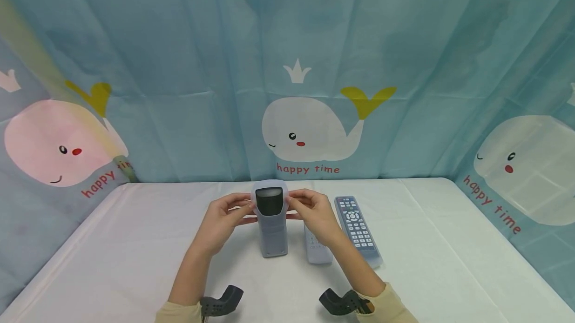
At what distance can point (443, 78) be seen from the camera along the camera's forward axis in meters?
0.445

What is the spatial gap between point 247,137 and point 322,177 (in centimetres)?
26.2

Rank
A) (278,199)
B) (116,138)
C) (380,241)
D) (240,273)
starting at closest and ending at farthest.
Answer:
(278,199), (240,273), (380,241), (116,138)

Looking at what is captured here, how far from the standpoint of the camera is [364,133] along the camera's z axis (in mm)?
536

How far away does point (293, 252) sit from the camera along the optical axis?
473mm

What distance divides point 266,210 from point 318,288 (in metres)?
0.199

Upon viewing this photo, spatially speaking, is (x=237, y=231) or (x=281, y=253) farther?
(x=237, y=231)

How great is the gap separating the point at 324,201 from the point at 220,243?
18.6cm

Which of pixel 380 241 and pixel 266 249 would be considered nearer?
pixel 266 249

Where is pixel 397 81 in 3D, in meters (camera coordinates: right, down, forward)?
(0.230, -0.186, 0.443)

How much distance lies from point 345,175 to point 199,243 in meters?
0.450

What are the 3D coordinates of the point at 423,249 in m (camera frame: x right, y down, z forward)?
(0.298, 0.215, 0.466)

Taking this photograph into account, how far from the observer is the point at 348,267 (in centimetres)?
33.3

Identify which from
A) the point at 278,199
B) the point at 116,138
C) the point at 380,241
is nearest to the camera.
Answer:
the point at 278,199

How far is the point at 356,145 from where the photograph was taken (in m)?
0.561

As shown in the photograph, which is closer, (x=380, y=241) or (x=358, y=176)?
(x=380, y=241)

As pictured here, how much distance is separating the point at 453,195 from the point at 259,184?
0.560 metres

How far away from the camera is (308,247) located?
1.502ft

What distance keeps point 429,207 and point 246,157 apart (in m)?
0.515

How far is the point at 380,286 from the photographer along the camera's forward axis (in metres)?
0.317

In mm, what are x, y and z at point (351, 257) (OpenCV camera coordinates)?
(99, 165, 331)

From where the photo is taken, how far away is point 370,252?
0.448 metres

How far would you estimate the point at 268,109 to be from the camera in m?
0.510
